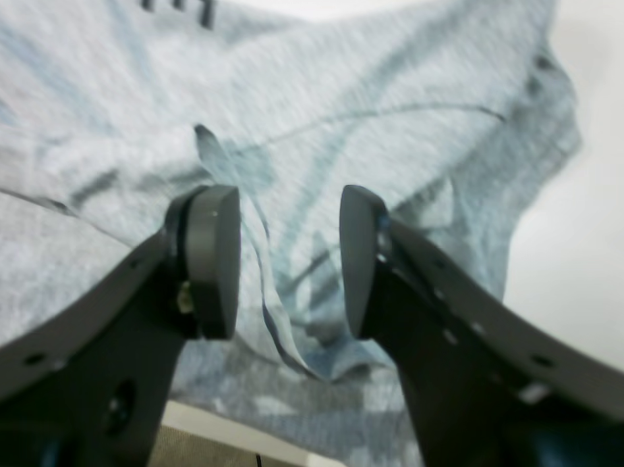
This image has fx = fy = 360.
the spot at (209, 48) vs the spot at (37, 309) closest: the spot at (37, 309)
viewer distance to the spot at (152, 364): 0.079 metres
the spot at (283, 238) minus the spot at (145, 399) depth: 0.096 metres
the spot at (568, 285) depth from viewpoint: 0.214 metres
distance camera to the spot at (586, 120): 0.212 metres
